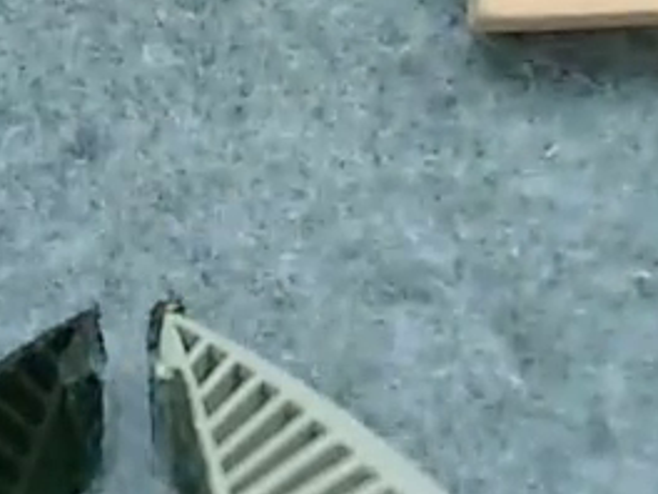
The camera's distance to the surface at (16, 101) comes out to 13.3cm.
Looking through the camera, the surface at (85, 422) is about 11.9cm away.
The camera's distance to the surface at (646, 8) comes out to 12.3cm.
The photo places the surface at (517, 308) at a depth of 13.3cm.
The actual distance between the surface at (85, 422) and the surface at (16, 101) is close to 4.1cm.
